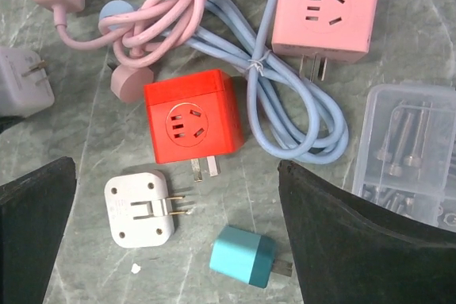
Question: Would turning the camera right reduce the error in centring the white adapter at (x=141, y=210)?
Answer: no

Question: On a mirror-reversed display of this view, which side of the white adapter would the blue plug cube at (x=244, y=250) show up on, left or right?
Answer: left

